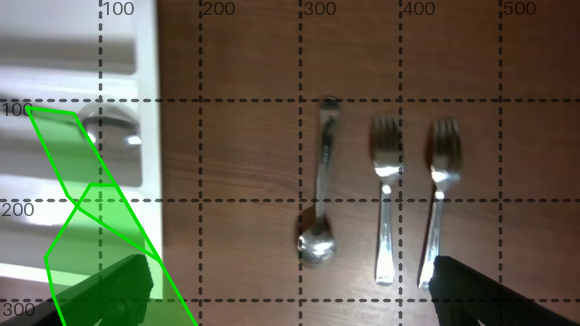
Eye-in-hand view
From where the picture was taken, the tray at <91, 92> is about 30.3 cm away.
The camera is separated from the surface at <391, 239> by 31.5 cm.
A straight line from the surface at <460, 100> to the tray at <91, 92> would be 37.1 cm long.
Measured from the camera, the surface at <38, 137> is 32.7 cm away.
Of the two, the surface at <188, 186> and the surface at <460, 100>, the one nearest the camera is the surface at <460, 100>.
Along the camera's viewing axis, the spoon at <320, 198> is 31.4 cm out.
